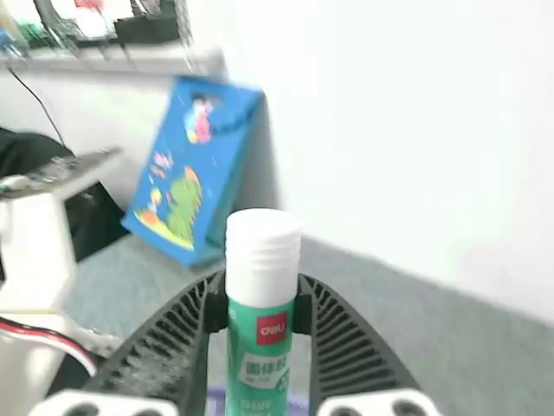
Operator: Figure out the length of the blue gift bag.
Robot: around 26.5 cm
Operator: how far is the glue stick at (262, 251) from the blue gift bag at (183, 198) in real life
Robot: around 49.3 cm
